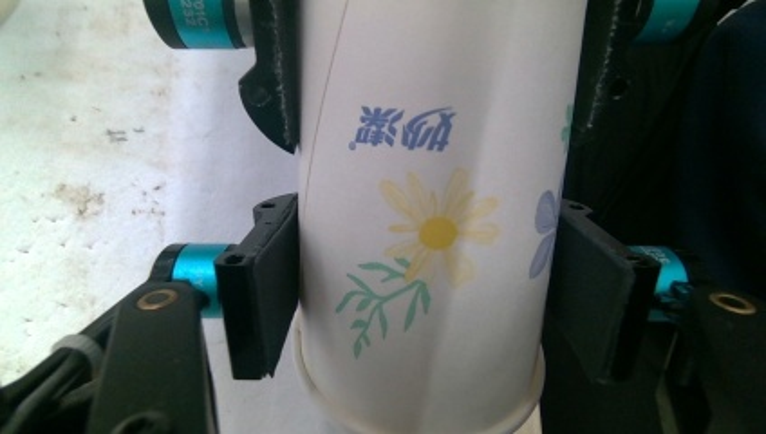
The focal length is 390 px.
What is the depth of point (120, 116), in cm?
17.2
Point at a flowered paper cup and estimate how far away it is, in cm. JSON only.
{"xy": [434, 225], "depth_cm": 6.1}
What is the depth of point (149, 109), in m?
0.173
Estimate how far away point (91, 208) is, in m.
0.165
